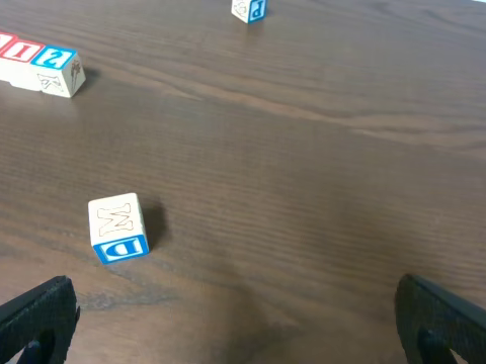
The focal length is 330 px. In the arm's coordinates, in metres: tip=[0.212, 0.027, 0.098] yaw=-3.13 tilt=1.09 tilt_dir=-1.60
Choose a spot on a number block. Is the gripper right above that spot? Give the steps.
Number block: at (57, 69)
Where the gripper would land: below the image
Gap right in the image ≈ -0.142 m
Gap up in the image ≈ 0.210 m
Image right, in the arm's axes = (cos(yaw), sin(yaw)) = (cos(-3.13), sin(-3.13)) = (-1.000, -0.012)
Image up, in the arm's axes = (-sin(yaw), cos(yaw)) = (0.012, -1.000)
Move = gap right · image right + gap up · image up = -0.142 · (-1.000, -0.012) + 0.210 · (0.012, -1.000) = (0.145, -0.208) m
Target = tip + move = (0.212, 0.027) + (0.145, -0.208) = (0.357, -0.181) m
Distance to move = √(0.145² + (-0.208)²) = 0.254 m
Lined up (within 0.02 m)? 0.254 ≥ 0.02, so no
